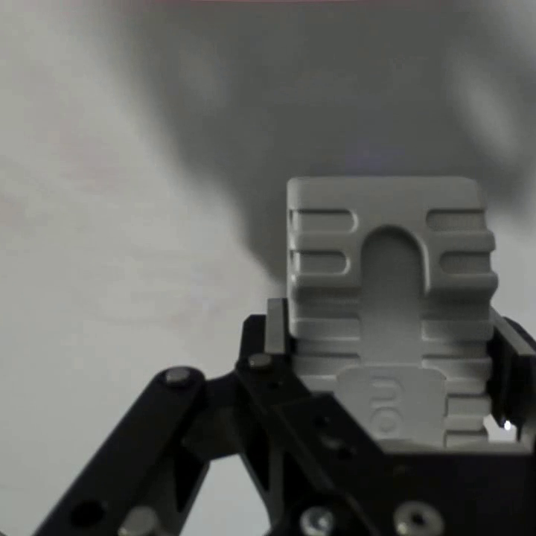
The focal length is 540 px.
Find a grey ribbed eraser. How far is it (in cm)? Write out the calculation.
Pixel: (393, 280)
Edge pixels: (392, 177), (392, 439)
Size in pixels = 439 - 177 = 262 px
Actual size ≈ 7.1 cm
Distance from the camera = focal length × actual size / size in pixels = 540 × 7.1 / 262 = 14.6 cm
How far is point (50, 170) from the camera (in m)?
0.186
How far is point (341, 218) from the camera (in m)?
0.148
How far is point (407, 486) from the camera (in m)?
0.081
